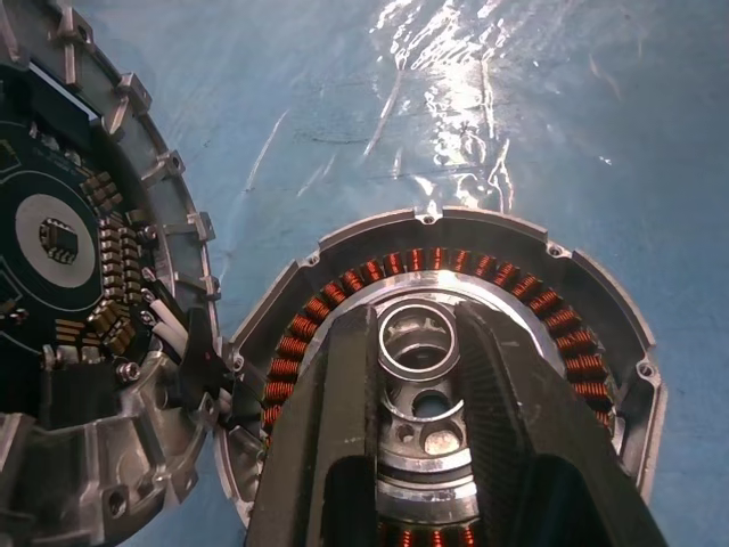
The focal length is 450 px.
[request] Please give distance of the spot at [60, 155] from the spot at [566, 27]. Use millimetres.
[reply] 246 mm
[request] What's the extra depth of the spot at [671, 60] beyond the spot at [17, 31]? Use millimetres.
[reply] 125 mm
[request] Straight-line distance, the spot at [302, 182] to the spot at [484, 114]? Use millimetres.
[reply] 88 mm
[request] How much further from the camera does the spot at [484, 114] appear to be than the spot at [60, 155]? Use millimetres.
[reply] 121 mm
